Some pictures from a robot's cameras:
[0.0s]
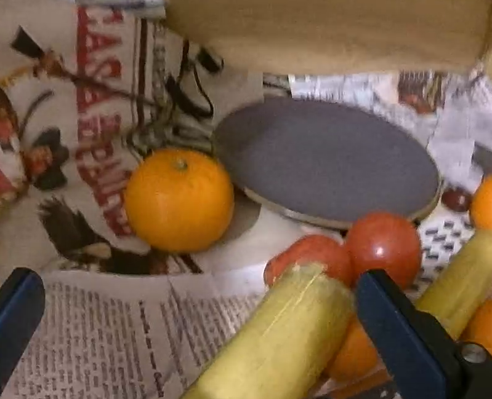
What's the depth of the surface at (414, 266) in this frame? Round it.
20 cm
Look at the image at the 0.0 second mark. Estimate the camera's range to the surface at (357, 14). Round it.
43 cm
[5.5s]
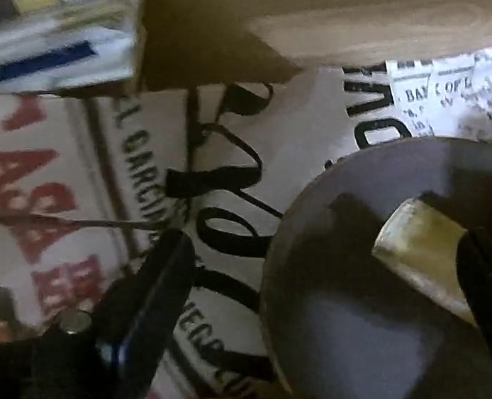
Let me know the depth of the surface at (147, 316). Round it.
9 cm
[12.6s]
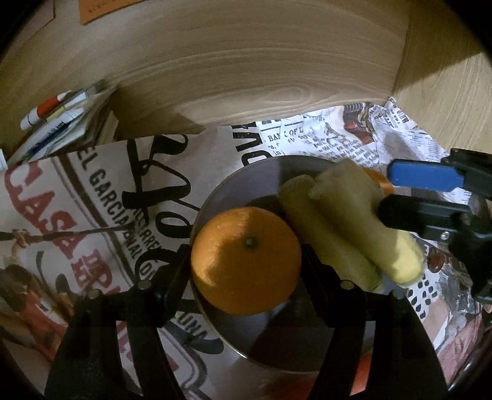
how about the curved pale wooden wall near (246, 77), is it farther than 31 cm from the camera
no
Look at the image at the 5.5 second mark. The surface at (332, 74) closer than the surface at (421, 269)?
no
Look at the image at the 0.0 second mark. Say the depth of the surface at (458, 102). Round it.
52 cm
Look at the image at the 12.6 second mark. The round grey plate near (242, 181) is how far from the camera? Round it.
17 cm
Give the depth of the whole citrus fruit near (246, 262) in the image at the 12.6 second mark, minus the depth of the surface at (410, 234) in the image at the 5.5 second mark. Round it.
-11 cm
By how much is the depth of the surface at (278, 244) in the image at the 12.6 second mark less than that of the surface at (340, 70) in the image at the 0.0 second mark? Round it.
38 cm
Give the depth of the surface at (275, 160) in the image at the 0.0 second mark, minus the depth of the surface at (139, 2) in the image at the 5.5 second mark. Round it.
13 cm
